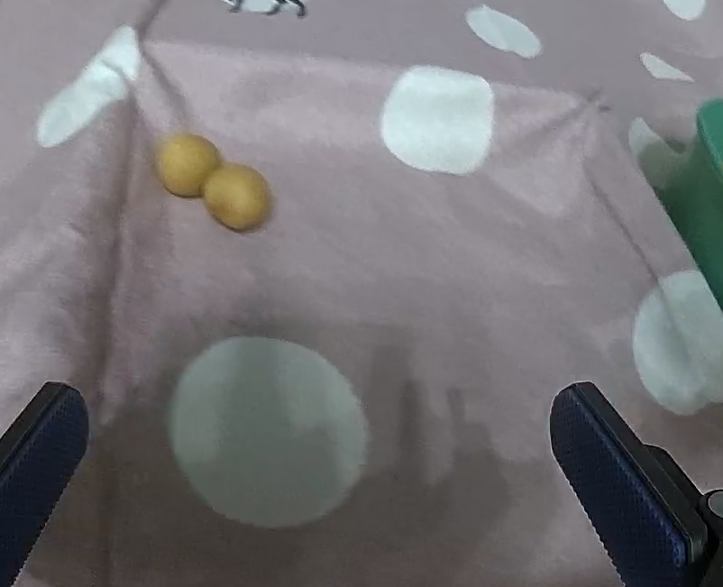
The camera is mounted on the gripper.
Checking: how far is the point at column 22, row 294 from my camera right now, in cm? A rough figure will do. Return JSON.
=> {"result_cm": 15}
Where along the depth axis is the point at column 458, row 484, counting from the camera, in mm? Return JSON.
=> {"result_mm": 189}
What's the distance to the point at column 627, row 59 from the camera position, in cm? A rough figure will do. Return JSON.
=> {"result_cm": 46}
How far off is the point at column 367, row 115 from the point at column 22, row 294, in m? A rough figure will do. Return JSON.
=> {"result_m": 0.19}
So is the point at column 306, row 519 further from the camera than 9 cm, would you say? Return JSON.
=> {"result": true}
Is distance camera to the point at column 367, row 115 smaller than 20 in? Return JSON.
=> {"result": true}
